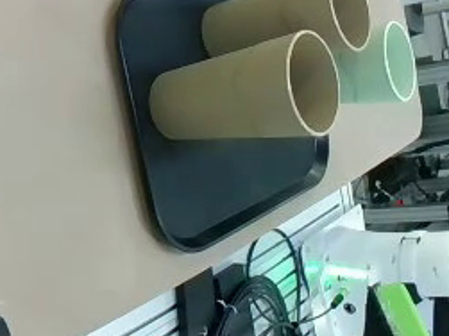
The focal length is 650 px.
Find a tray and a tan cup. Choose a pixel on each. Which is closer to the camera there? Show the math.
Tray: at (208, 188), depth ≈ 65.5 cm
Tan cup: at (272, 90), depth ≈ 49.5 cm
Depths: 49.5 < 65.5
Closer: tan cup
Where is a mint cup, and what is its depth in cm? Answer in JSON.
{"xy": [380, 74], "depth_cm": 63.9}
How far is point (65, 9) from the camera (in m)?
0.54
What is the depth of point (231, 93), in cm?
52.7
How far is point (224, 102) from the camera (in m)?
0.53
